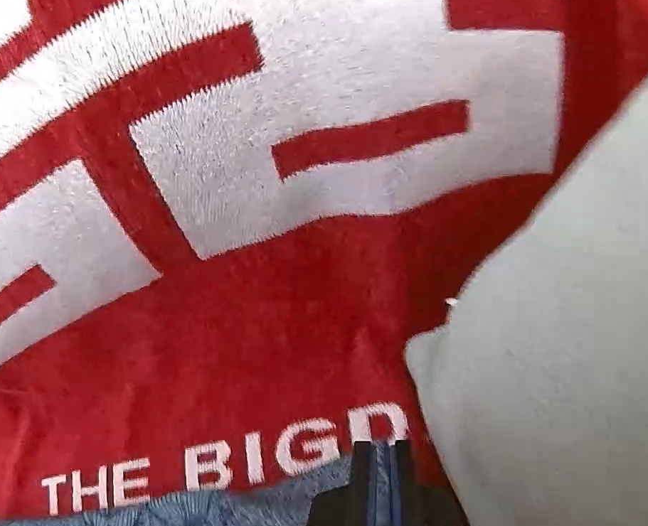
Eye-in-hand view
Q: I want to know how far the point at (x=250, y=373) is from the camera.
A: The estimated depth of the point at (x=250, y=373) from the camera is 0.223 m.
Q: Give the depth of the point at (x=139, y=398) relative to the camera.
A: Looking through the camera, the point at (x=139, y=398) is about 0.229 m away.
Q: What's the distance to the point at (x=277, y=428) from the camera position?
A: Relative to the camera, the point at (x=277, y=428) sits at a depth of 0.209 m.
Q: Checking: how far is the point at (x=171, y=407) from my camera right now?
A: The distance from the camera to the point at (x=171, y=407) is 0.225 m.
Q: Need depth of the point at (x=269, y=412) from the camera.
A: The distance from the camera to the point at (x=269, y=412) comes out to 0.214 m.
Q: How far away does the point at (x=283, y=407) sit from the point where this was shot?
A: Measured from the camera, the point at (x=283, y=407) is 0.214 m away.
